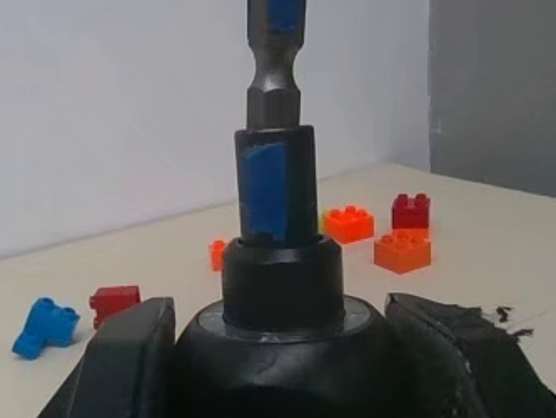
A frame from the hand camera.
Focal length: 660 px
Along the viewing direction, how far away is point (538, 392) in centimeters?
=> 6.9
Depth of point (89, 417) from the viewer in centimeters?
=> 6.6
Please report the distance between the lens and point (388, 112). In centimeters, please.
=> 89.6
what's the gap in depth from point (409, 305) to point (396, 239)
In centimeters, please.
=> 46.0
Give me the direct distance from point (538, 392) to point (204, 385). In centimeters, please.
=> 3.8
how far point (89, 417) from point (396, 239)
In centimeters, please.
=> 50.1
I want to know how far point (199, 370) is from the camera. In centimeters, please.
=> 8.2
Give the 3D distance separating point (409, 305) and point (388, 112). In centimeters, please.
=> 82.5
